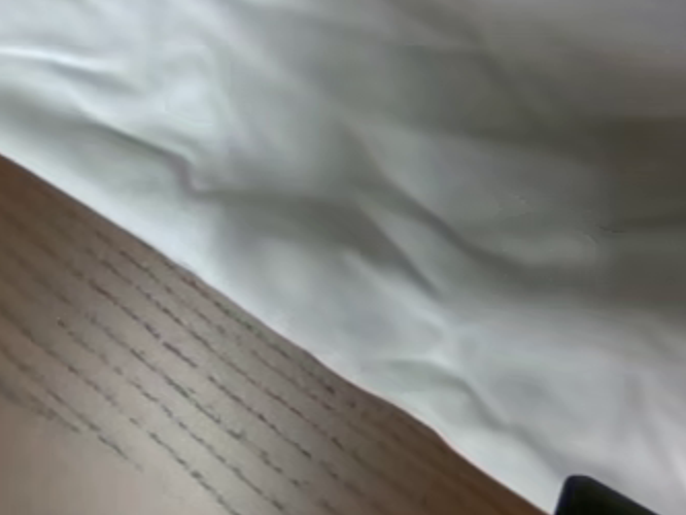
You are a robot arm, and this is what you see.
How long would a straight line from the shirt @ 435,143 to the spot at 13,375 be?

About 13.1 cm.

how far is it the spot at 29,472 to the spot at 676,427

About 16.7 cm.

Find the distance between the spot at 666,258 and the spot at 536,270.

About 2.5 cm.

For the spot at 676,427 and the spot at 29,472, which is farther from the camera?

The spot at 29,472.

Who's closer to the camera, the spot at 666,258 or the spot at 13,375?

The spot at 666,258.

